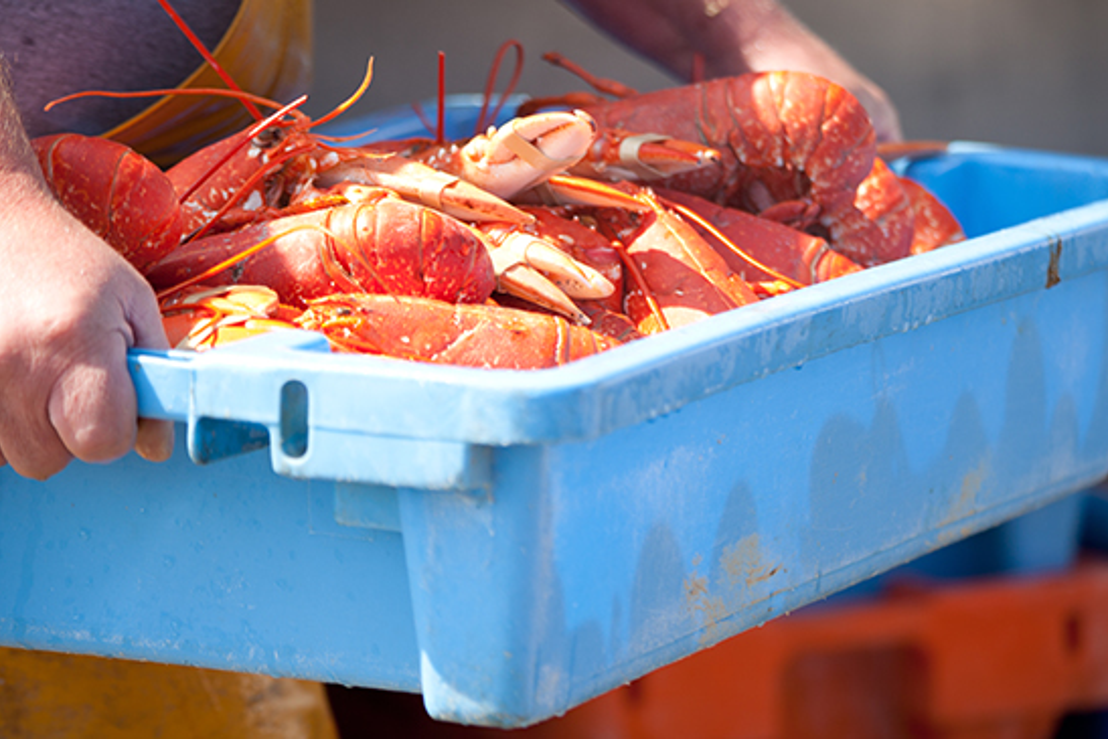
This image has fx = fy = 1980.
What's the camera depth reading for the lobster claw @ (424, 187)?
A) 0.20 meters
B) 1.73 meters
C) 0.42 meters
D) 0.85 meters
D
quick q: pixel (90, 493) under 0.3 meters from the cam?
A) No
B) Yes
A
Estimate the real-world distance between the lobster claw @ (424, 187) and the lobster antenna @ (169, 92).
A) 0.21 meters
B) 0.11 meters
B
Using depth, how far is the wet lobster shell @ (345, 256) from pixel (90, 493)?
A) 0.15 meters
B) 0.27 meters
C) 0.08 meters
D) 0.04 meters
A
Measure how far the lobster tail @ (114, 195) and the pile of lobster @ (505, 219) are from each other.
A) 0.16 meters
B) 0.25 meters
A
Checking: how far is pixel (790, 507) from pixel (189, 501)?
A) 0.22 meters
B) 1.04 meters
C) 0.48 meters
A
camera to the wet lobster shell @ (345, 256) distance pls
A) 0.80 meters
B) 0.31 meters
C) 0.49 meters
A
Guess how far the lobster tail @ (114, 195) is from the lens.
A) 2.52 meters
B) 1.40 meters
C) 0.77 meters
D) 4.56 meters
C
